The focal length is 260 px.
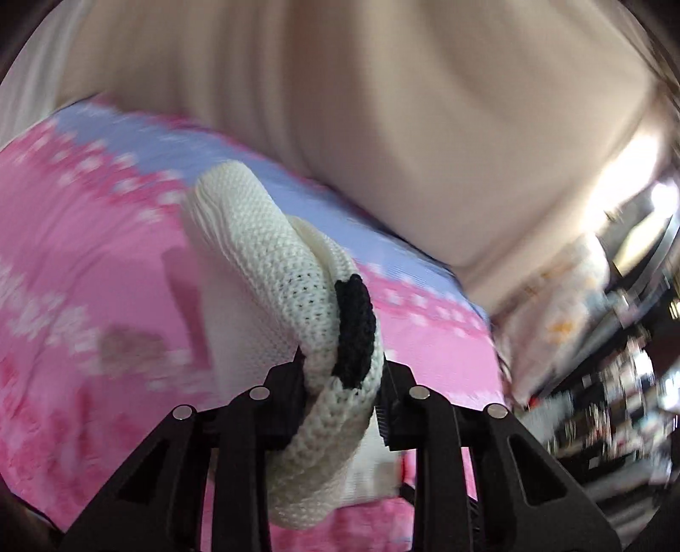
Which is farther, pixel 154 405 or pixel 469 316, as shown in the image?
pixel 469 316

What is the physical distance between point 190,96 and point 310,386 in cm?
65.7

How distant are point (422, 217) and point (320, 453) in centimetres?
66.1

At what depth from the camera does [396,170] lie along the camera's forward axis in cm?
54.7

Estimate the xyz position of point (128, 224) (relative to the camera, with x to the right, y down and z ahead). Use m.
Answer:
(-0.312, -0.078, 0.292)

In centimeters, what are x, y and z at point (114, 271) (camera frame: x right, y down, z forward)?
(-29.5, -0.8, 25.2)

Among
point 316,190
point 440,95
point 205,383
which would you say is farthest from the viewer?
point 316,190

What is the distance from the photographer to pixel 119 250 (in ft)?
0.878

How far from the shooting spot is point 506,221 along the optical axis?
61.3 cm

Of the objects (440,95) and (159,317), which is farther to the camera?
(440,95)

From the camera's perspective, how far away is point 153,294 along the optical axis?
0.921 ft

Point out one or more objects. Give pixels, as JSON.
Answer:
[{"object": "white knitted garment", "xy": [272, 272]}]

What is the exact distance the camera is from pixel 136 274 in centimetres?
27.4

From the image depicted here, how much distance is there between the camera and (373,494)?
0.293m

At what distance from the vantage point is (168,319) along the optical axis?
0.915 ft

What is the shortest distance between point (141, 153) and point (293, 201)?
371mm

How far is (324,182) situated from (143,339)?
0.580 meters

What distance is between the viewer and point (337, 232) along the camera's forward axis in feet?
2.109
